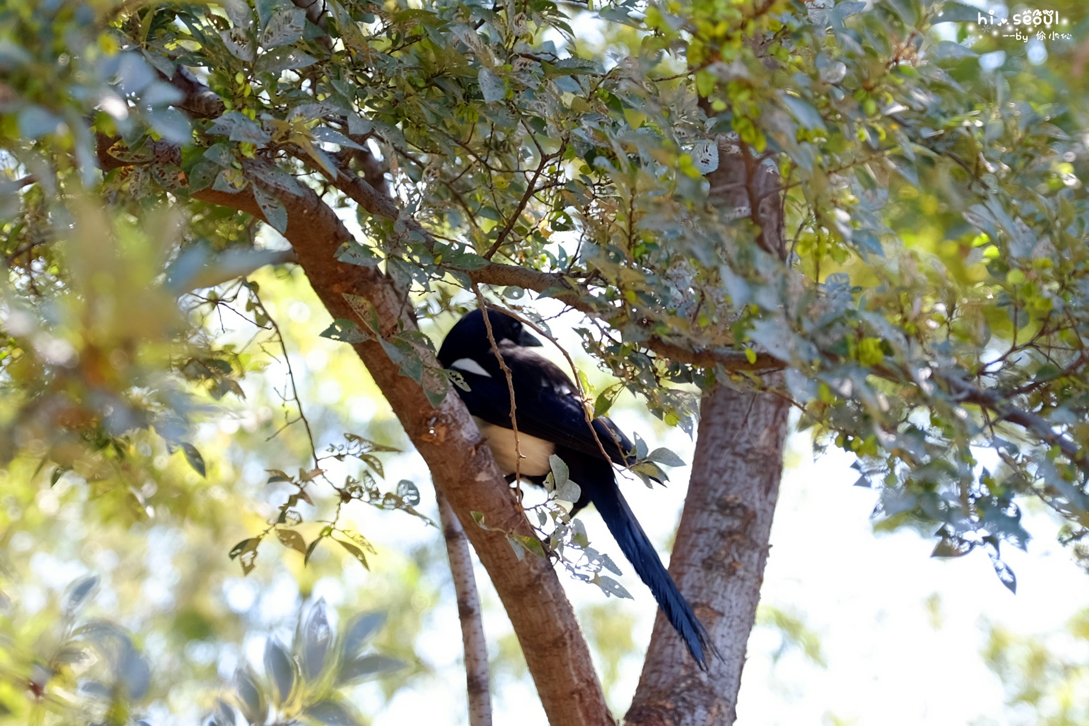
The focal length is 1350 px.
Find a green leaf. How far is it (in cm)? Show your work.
Position in the image: (315, 641)
Edges: (310, 682), (320, 599)
Size in the image = √((320 - 310)² + (682 - 599)²) = 84 px
Actual size ≈ 4.4 cm
Distance = focal length · actual size / size in the image = 1350 · 4.4 / 84 = 70.7 cm
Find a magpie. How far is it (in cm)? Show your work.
Position in the image: (563, 440)
Edges: (462, 319), (713, 649)
Size in the image = √((713 - 462)² + (649 - 319)²) = 415 px
Actual size ≈ 40.4 cm
Distance = focal length · actual size / size in the image = 1350 · 40.4 / 415 = 131.4 cm
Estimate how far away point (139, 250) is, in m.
0.647
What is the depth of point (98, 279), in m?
0.646
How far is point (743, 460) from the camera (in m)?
1.269
